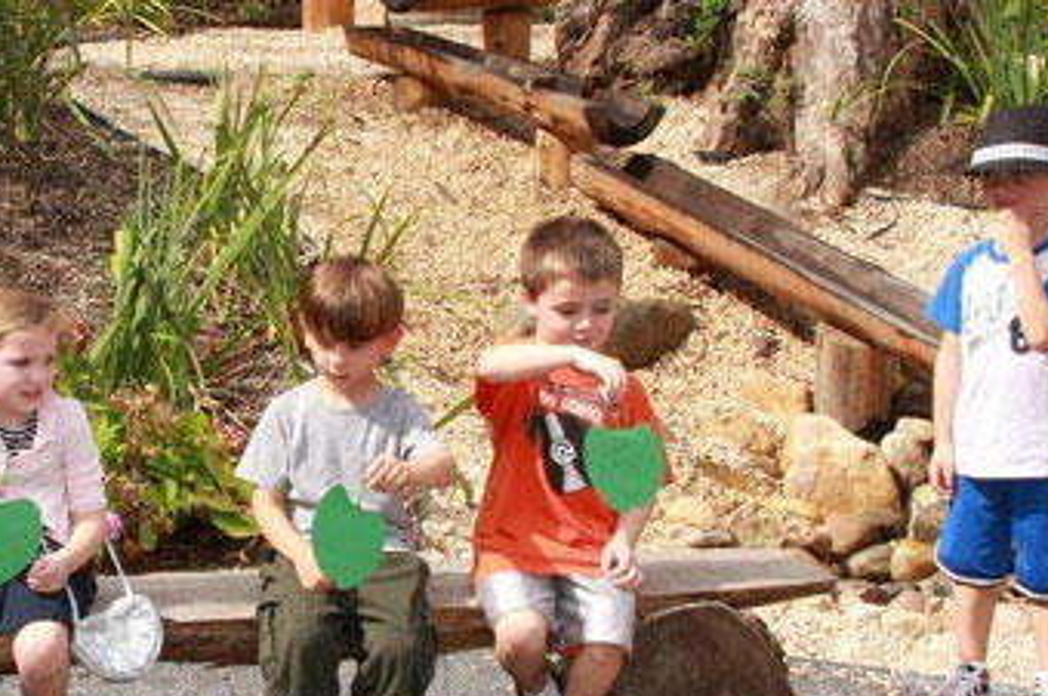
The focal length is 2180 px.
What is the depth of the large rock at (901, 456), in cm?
722.7
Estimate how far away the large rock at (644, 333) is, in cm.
781.2
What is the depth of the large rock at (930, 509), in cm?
694.1
